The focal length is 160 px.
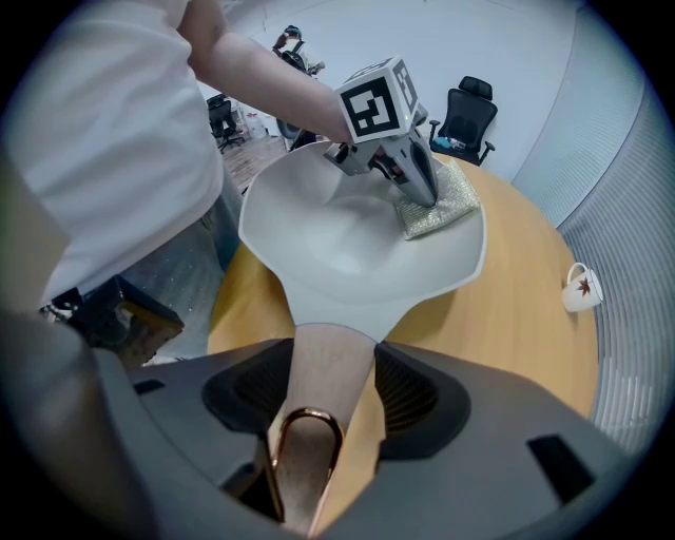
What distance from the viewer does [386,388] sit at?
0.250 feet

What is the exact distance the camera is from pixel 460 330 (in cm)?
17.8

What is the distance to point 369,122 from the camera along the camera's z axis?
0.424 ft

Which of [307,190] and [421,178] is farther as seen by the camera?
[307,190]

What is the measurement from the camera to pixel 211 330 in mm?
198

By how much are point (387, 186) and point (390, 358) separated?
283 mm

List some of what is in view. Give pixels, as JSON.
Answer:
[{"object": "pan handle", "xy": [324, 364]}]

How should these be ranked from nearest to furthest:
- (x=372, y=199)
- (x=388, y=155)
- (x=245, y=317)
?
(x=388, y=155), (x=245, y=317), (x=372, y=199)

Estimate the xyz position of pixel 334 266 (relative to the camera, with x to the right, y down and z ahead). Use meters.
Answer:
(-0.002, 0.002, 0.225)

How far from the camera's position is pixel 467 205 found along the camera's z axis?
0.563 ft

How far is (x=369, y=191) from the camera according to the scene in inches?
11.04

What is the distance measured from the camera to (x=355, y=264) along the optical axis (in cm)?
22.3

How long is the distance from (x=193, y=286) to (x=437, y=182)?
397 mm

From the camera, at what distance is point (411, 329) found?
0.188 meters

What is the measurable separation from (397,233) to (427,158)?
0.407 feet

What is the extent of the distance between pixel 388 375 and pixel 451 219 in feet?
0.715

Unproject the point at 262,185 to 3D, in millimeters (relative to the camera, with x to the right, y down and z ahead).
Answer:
(-111, -119, 209)

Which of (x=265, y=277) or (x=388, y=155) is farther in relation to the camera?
(x=265, y=277)
